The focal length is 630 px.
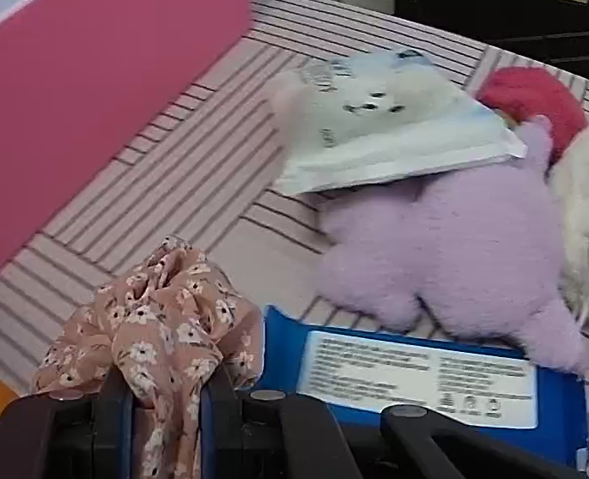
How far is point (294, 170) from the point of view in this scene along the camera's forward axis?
243 millimetres

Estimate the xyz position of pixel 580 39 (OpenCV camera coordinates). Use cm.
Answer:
(44.1, -28.9, 86.1)

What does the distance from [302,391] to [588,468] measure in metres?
0.116

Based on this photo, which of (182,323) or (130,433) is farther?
(182,323)

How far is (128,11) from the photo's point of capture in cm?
29.8

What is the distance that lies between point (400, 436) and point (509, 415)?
5.88 inches

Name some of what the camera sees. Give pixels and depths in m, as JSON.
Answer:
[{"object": "purple plush", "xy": [448, 240], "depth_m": 0.240}, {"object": "floral scrunchie", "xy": [165, 326], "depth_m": 0.136}]

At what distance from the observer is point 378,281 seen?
25.3 centimetres

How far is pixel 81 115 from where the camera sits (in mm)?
297

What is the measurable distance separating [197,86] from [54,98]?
11.6 cm

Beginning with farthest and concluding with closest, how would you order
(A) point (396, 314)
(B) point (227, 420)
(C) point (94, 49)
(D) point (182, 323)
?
(C) point (94, 49) > (A) point (396, 314) > (D) point (182, 323) > (B) point (227, 420)

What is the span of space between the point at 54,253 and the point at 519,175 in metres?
0.212

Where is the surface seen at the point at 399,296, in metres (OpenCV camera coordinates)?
(0.042, 0.022, 0.251)

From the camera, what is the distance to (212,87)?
1.225ft

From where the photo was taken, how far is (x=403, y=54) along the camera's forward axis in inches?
13.25

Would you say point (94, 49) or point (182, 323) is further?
point (94, 49)

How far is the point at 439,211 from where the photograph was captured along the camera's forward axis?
246 millimetres

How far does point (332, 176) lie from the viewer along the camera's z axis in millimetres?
245
